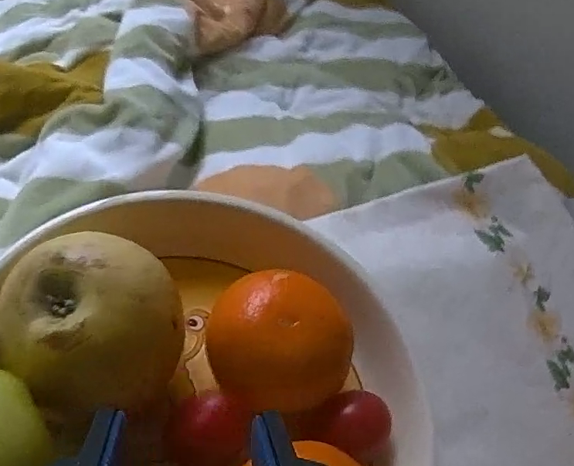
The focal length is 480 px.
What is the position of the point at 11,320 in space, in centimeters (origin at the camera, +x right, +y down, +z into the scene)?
(-8.8, 2.7, 13.3)

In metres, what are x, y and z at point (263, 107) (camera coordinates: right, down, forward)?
(-0.027, -0.171, 0.633)

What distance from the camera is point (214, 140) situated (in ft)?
1.83

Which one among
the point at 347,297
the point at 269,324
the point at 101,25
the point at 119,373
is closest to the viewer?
the point at 119,373

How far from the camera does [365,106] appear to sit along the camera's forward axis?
0.66 m

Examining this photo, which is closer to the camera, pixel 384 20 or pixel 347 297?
pixel 347 297

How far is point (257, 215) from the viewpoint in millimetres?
215

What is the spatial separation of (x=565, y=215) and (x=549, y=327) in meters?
0.11

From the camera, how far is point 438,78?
768mm

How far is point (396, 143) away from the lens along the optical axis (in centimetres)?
55.7

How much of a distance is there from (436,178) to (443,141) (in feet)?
0.33

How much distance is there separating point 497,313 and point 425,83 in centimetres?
57.4

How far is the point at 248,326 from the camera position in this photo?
0.17m

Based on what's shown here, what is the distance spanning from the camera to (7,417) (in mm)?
104

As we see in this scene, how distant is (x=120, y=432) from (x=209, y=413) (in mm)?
67

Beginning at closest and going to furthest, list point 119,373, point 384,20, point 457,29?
1. point 119,373
2. point 384,20
3. point 457,29

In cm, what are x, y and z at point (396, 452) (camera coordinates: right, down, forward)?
(4.9, 8.9, 18.2)

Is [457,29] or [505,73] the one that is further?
[457,29]

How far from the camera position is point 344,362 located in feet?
0.58

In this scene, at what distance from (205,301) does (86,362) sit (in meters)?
0.09

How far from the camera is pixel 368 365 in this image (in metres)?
0.21

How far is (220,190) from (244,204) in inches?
10.21

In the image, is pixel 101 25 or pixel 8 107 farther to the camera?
pixel 101 25
